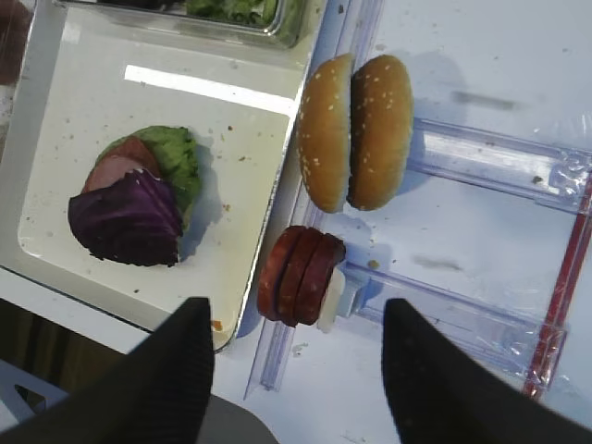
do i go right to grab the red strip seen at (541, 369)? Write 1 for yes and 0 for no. 1
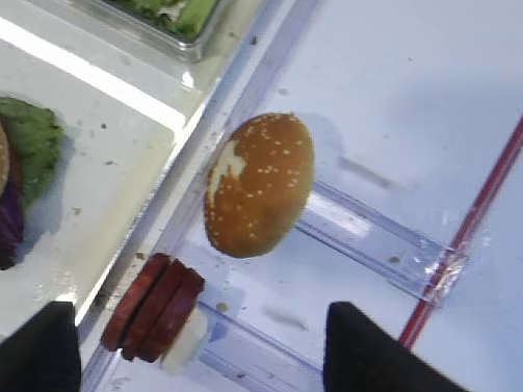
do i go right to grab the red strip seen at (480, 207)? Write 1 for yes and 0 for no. 1
